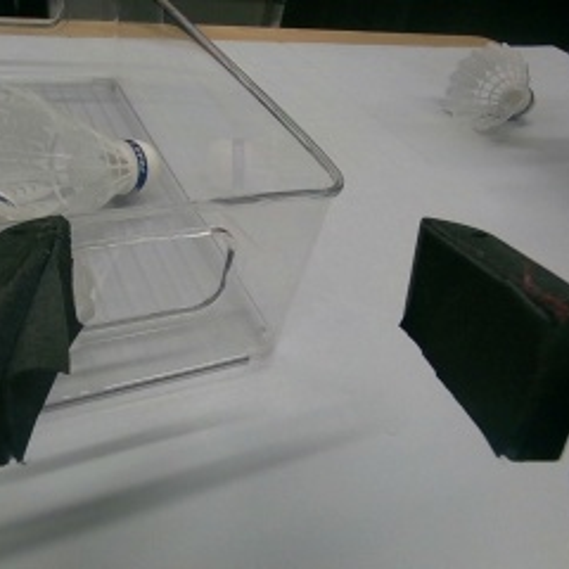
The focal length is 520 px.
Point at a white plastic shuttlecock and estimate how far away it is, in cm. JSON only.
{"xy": [489, 93], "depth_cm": 41.8}
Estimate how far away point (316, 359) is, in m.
0.206
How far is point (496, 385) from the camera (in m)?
0.082
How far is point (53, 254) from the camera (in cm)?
9.5
